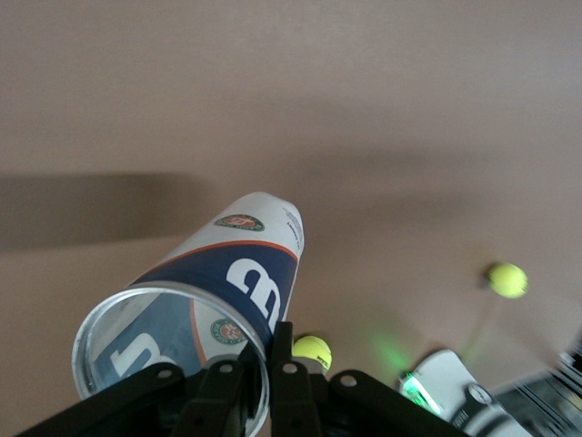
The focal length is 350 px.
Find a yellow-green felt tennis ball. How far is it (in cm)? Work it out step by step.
Pixel: (507, 279)
Endpoints: (500, 294), (514, 266)
Size in pixels = sqrt((514 - 500)^2 + (294 - 266)^2) = 31 px
Actual size: about 6.5 cm
Distance from the camera = focal length * actual size / size in pixels = 350 * 6.5 / 31 = 73.4 cm
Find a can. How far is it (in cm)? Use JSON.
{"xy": [215, 298], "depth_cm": 12.8}
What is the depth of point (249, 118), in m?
0.40
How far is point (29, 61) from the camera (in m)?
0.30
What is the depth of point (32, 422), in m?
0.45
